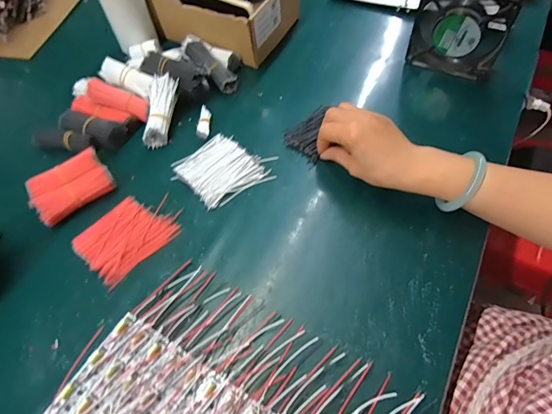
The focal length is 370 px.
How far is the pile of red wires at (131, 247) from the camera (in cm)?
43.5
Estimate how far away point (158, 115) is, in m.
0.501
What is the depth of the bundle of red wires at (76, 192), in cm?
46.0
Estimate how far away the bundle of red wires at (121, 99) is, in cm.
52.7
